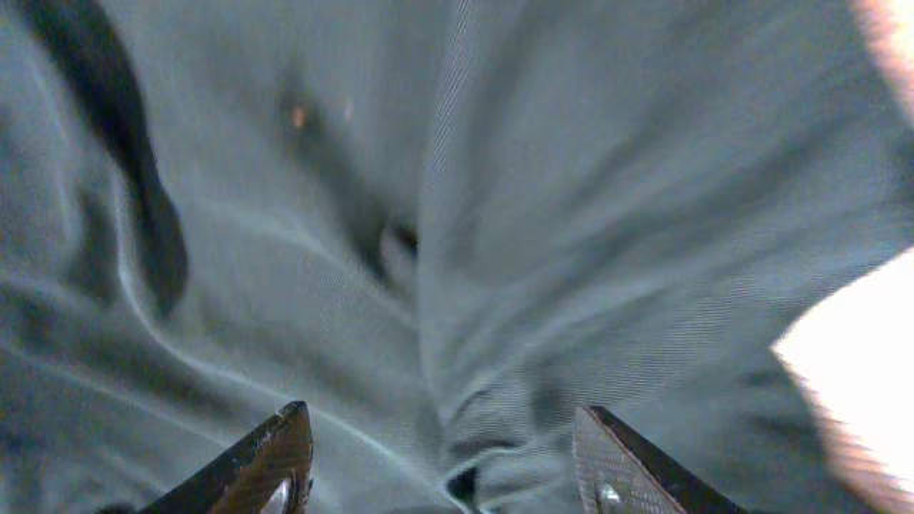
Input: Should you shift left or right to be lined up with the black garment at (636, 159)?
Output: Pretty sure it's right.
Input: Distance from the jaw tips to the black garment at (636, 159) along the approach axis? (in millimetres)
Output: The black garment at (636, 159): 77 millimetres.
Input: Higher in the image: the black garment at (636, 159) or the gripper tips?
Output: In the image, the black garment at (636, 159) appears higher than the gripper tips.
